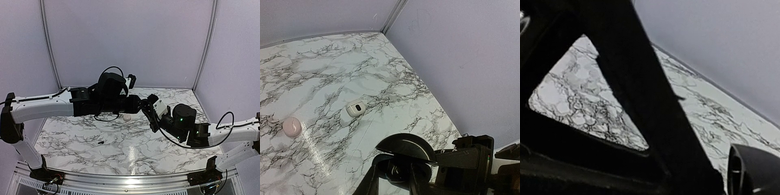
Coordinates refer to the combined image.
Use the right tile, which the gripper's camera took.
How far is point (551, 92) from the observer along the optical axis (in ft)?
1.830

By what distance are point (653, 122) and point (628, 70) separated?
1.3 centimetres

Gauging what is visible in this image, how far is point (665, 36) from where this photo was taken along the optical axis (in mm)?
829

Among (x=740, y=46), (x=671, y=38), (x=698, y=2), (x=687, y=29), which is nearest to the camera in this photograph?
(x=740, y=46)

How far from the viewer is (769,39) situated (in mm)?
599

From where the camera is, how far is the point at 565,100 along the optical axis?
0.546 meters

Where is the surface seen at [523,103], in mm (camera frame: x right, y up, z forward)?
(-39, -2, 87)

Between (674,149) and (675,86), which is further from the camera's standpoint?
(675,86)

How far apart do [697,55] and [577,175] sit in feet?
2.367

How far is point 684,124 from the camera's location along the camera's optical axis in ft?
0.218

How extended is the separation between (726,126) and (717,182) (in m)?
0.520

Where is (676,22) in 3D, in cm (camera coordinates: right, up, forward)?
(6.9, 20.1, 78.7)

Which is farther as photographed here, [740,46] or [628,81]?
[740,46]

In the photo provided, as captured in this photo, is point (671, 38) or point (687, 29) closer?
point (687, 29)

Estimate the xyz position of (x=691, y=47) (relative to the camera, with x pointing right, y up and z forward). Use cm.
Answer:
(10.7, 13.2, 76.9)

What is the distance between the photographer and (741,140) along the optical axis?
542 millimetres

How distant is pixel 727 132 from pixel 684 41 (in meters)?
0.314

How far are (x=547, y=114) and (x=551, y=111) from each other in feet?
0.041

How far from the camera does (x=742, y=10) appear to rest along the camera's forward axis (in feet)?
2.071

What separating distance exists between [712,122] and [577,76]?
0.294m

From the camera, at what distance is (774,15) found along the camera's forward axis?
0.577 metres

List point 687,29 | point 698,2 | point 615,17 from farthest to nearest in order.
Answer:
point 687,29 → point 698,2 → point 615,17

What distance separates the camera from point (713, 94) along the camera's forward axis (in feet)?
2.172
